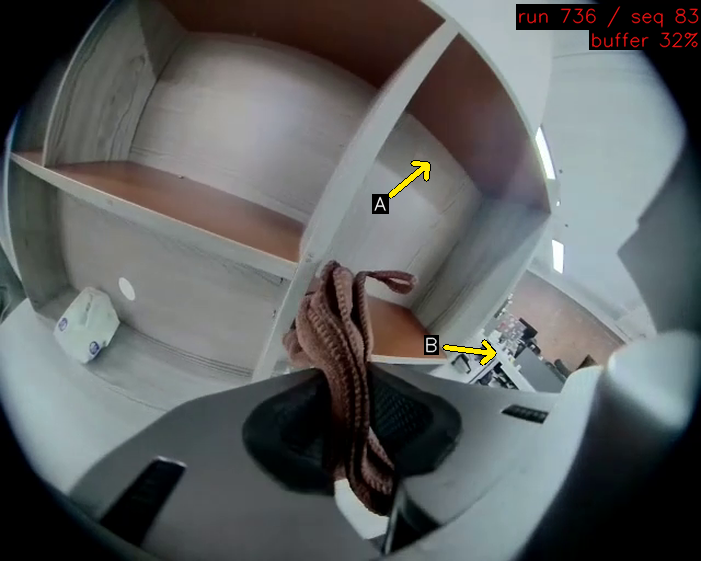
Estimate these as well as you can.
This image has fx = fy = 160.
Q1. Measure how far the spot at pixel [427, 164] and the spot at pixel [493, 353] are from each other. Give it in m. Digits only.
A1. 2.284

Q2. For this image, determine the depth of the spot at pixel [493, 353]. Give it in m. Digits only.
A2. 1.492

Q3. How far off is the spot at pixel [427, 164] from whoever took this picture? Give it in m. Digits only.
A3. 0.199

